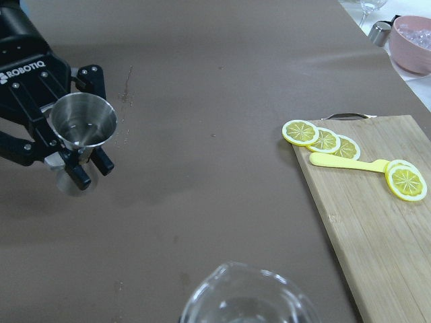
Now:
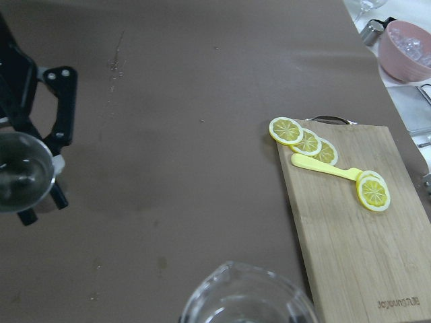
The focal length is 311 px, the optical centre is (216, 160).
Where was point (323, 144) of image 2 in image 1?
[342, 140]
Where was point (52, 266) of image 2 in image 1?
[75, 291]
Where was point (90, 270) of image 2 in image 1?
[112, 291]
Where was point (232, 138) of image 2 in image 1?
[246, 147]
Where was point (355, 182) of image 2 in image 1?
[384, 173]
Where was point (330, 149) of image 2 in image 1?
[350, 144]
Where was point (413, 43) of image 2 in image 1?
[425, 34]
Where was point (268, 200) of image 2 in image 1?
[291, 203]
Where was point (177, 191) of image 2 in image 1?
[194, 205]
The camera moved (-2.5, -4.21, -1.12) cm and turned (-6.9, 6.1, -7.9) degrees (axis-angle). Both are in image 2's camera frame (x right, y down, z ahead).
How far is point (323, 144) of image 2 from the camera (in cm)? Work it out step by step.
Same point in image 1: (342, 140)
Lens distortion: small
Corrected for the turn = (342, 140) rotated by (6.9, -6.1, 7.9) degrees = (310, 118)
Shift in y = 118 - 144 = -26 px
Pixels from centre = 118 - 160 = -42 px
Depth = (focal length × move down - pixels from centre × move ahead) / shift = (311 × (-4.21) - (-42) × (-1.12)) / (-26) = (-1309.31 - 47.04) / (-26) = -1356.35 / (-26) = 52.2 cm
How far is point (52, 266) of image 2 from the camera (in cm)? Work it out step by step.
Same point in image 1: (75, 291)
Lens distortion: small
Corrected for the turn = (75, 291) rotated by (6.9, -6.1, 7.9) degrees = (25, 232)
Shift in y = 232 - 266 = -34 px
Pixels from centre = 232 - 160 = 72 px
Depth = (focal length × move down - pixels from centre × move ahead) / shift = (311 × (-4.21) - 72 × (-1.12)) / (-34) = (-1309.31 - (-80.64)) / (-34) = -1228.67 / (-34) = 36.1 cm
